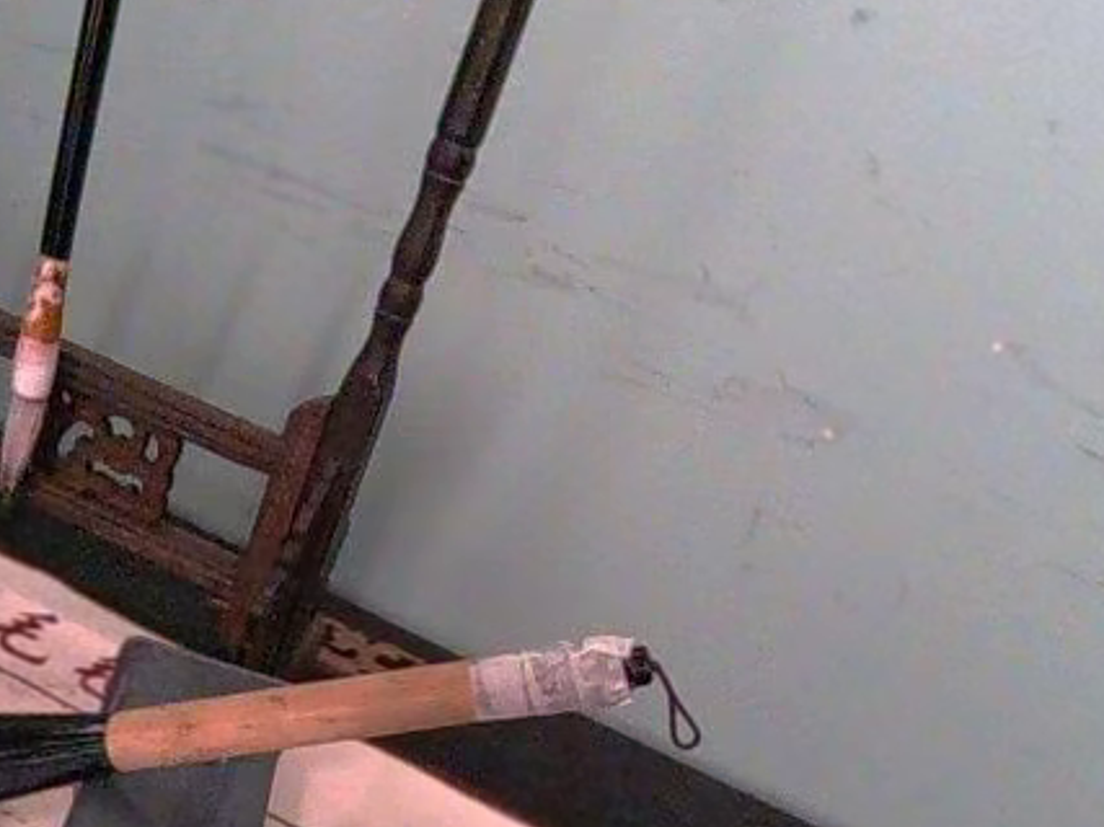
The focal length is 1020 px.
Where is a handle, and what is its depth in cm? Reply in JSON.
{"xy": [557, 680], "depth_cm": 20.3}
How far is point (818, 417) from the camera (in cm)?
38.0
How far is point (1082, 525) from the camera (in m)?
0.367
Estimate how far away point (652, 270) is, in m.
0.378
